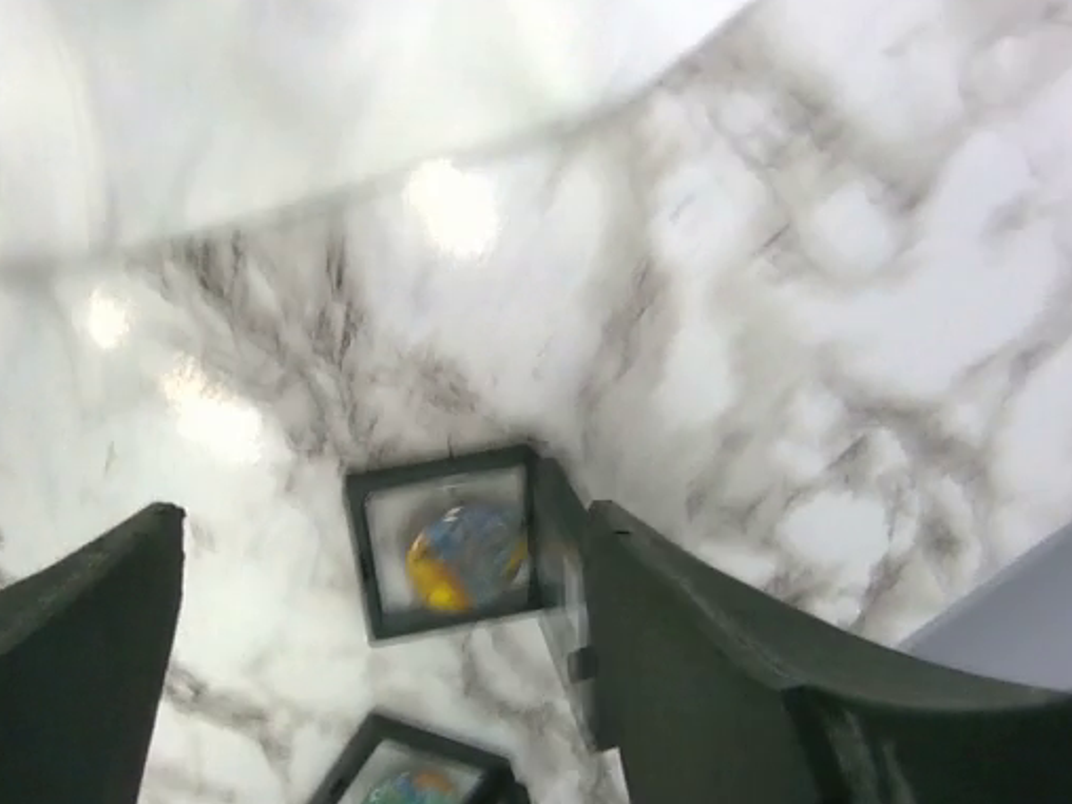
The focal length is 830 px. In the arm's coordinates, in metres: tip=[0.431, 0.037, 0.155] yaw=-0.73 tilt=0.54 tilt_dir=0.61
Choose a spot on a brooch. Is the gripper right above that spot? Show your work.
Brooch: pixel (463, 556)
Spot straight below the gripper: (338, 333)
Offset right in the image: about 0.043 m
Offset up in the image: about -0.085 m
Image right, in the arm's axes = (cos(yaw), sin(yaw)) = (cos(-0.73), sin(-0.73)) = (0.745, -0.667)
Image up, in the arm's axes = (-sin(yaw), cos(yaw)) = (0.667, 0.745)
Move = offset right * image right + offset up * image up = 0.043 * (0.745, -0.667) + (-0.085) * (0.667, 0.745) = (-0.025, -0.092) m
Target = tip + move = (0.431, 0.037) + (-0.025, -0.092) = (0.406, -0.055) m
Length of the move = sqrt((-0.025)^2 + (-0.092)^2) = 0.095 m
Lined up (within 0.02 m)? 0.095 >= 0.02, so no
